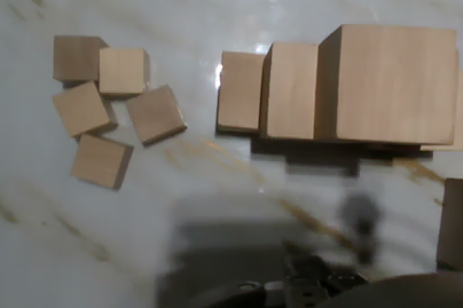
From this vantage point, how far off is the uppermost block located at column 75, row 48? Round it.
34 cm.

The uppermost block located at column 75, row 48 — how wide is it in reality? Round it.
3 cm.

